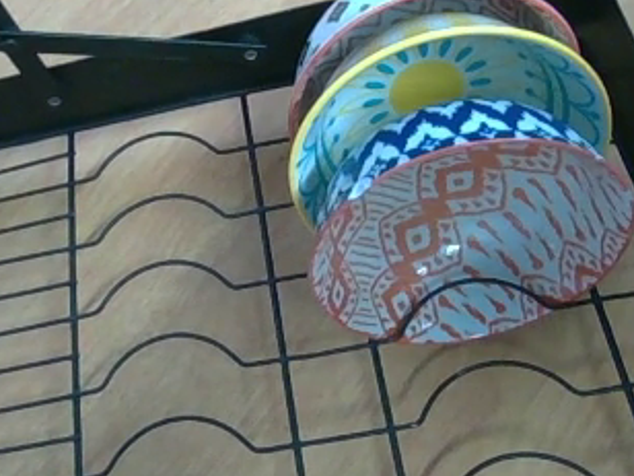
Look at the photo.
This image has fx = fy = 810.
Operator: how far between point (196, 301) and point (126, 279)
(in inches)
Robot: 1.5
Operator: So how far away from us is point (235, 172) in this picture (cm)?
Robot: 40.4
